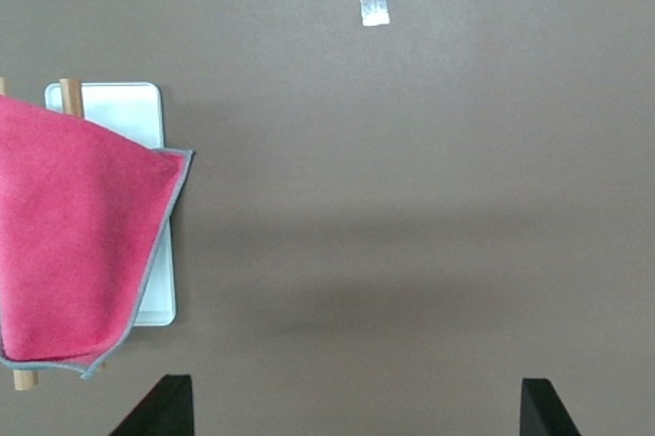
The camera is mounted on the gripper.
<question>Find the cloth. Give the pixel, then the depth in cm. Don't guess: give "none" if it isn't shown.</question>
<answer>69,235, 43.4 cm</answer>
